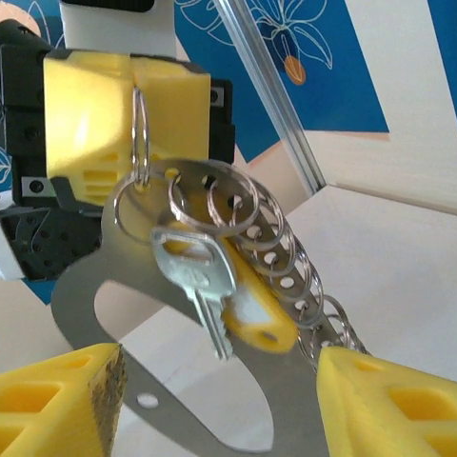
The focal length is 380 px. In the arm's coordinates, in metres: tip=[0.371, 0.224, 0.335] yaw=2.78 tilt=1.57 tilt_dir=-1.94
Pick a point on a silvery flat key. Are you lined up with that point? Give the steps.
Silvery flat key: pixel (197, 271)
Going straight down, the gripper lands: below the picture
Error right in the picture: about 0.004 m
Error up in the picture: about 0.013 m
Picture right, in the arm's axes = (cos(yaw), sin(yaw)) = (cos(2.78), sin(2.78)) = (-0.935, 0.354)
Picture up, in the arm's axes = (-sin(yaw), cos(yaw)) = (-0.354, -0.935)
Move = error right * picture right + error up * picture up = 0.004 * (-0.935, 0.354) + 0.013 * (-0.354, -0.935) = (-0.008, -0.011) m
New position = tip + move = (0.371, 0.224) + (-0.008, -0.011) = (0.363, 0.213) m
Length of the move = sqrt((-0.008)^2 + (-0.011)^2) = 0.014 m
Lined up (within 0.02 m)? 0.014 < 0.02, so yes
